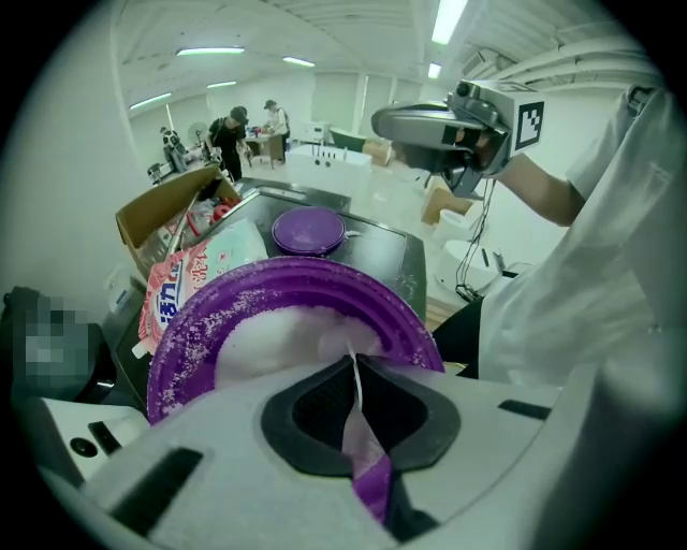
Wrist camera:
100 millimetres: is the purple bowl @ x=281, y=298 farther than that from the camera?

yes

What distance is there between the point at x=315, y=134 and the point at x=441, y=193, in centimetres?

They're about 394.2 centimetres apart.

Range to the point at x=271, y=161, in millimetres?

About 3101 millimetres.

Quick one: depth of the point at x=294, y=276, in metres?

It's roughly 0.118 metres from the lens.

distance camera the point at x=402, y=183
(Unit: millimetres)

It's 3341 millimetres away.

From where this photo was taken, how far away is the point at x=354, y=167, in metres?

Around 2.281 metres.

